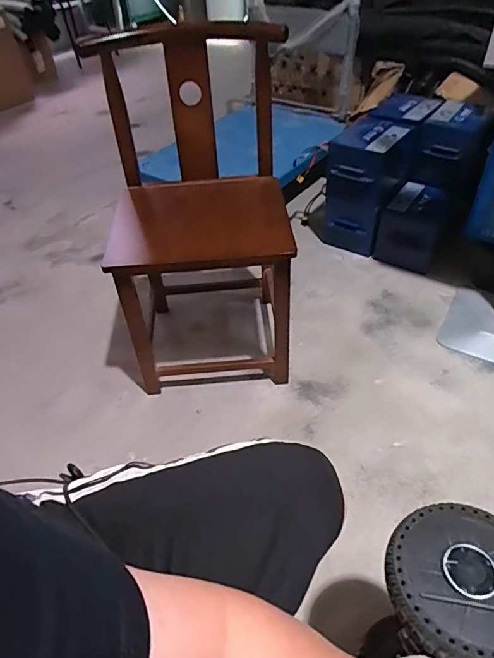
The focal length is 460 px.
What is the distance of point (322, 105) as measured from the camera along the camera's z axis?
238.5cm

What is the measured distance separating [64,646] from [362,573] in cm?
82.9

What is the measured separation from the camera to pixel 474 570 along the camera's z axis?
483mm

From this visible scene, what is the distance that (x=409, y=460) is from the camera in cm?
102.6

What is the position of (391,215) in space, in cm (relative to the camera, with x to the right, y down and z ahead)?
(48.1, -37.8, 151.6)

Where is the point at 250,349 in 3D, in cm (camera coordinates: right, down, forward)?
(1.1, 6.4, 141.5)

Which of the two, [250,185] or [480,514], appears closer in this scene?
[480,514]

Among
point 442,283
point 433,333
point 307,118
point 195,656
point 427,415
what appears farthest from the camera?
point 307,118

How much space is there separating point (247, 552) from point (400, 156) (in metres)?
1.49

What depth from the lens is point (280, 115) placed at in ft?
8.28

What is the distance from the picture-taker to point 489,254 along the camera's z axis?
1423 millimetres

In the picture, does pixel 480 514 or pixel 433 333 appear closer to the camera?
pixel 480 514

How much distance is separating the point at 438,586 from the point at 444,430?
2.188 feet

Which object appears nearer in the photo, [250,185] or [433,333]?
[250,185]

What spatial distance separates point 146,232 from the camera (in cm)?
122.8

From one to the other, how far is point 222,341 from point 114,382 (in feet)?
1.19

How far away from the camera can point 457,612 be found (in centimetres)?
45.8

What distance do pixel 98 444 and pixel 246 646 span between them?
96.2 cm

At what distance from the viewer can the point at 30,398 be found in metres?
1.21

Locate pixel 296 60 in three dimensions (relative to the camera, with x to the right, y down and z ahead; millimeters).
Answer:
(255, -1380, 2342)

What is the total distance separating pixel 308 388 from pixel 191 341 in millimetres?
416

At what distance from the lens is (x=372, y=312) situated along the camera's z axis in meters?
1.40

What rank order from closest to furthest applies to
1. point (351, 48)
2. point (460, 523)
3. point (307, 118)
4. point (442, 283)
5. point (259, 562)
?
1. point (259, 562)
2. point (460, 523)
3. point (442, 283)
4. point (351, 48)
5. point (307, 118)
